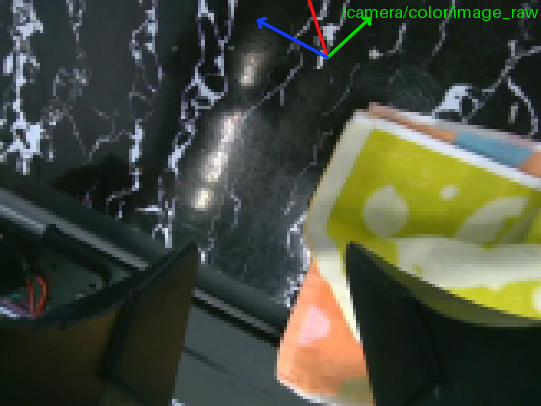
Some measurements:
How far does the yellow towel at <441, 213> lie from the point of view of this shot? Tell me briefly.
21.8 centimetres.
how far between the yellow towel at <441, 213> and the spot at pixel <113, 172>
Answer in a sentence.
I'd say 24.6 centimetres.
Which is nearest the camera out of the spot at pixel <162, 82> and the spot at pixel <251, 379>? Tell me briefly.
Looks like the spot at pixel <162, 82>.
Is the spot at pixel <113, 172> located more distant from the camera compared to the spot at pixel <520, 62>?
Yep.
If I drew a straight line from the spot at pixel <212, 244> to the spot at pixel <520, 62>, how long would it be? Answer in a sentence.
It comes to 23.8 centimetres.
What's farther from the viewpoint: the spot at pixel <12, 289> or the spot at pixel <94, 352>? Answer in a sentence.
It would be the spot at pixel <12, 289>.
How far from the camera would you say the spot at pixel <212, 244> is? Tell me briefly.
About 26.9 centimetres.
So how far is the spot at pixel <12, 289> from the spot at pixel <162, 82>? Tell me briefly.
Best guess: 23.3 centimetres.
